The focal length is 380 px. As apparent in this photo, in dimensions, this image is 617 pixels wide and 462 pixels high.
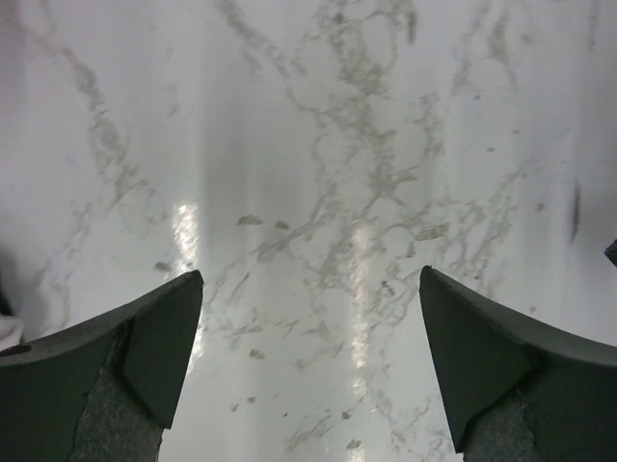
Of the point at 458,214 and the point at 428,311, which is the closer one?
the point at 428,311

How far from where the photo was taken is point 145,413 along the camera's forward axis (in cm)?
10.0

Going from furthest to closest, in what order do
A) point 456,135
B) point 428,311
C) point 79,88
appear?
point 456,135 > point 79,88 > point 428,311

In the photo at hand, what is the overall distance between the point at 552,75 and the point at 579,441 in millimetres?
279

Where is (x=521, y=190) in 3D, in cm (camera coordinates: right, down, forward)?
(15.0, -3.1, 27.3)

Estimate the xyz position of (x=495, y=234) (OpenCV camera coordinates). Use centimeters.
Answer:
(13.2, 0.1, 27.4)

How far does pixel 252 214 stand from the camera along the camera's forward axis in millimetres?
243

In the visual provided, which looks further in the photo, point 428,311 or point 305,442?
point 305,442

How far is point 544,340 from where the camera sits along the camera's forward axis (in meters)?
0.084

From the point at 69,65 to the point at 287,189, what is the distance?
143mm

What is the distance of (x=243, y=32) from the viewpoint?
22.7cm

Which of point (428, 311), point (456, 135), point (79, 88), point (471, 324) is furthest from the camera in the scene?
point (456, 135)

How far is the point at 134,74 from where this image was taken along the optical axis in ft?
0.722

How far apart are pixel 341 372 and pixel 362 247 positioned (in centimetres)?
9.2

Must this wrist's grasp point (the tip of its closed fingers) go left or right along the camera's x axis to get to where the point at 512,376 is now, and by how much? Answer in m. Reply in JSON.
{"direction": "right", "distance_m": 0.044}

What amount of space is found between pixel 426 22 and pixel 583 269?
22.0 cm

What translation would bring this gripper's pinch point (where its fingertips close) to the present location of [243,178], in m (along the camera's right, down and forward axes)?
(-0.043, -0.053, 0.090)

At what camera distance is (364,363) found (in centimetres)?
27.1

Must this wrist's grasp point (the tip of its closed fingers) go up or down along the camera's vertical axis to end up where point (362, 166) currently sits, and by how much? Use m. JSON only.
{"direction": "up", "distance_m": 0.062}

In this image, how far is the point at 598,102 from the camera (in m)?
0.273

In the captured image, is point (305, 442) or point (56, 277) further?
point (305, 442)

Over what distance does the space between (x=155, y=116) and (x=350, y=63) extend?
125 millimetres

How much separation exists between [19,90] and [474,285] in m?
0.316

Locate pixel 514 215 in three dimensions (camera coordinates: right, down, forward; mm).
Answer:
(146, -13, 275)

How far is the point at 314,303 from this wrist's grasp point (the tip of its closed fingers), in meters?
0.113

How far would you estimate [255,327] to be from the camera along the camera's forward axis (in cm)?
25.4

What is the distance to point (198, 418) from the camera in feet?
0.840
